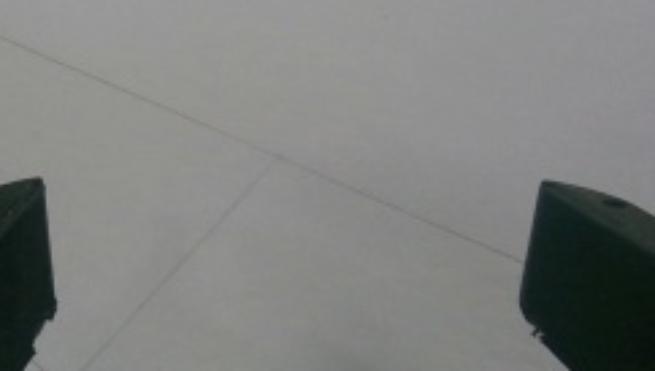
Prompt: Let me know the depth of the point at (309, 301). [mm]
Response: 157

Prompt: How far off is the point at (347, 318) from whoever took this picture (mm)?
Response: 154

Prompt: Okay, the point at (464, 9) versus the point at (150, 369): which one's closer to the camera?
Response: point at (150, 369)

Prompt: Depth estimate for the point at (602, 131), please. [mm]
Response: 195

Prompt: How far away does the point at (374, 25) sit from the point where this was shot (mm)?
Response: 237

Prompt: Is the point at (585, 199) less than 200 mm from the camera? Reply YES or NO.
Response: YES

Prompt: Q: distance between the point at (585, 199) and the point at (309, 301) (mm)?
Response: 81

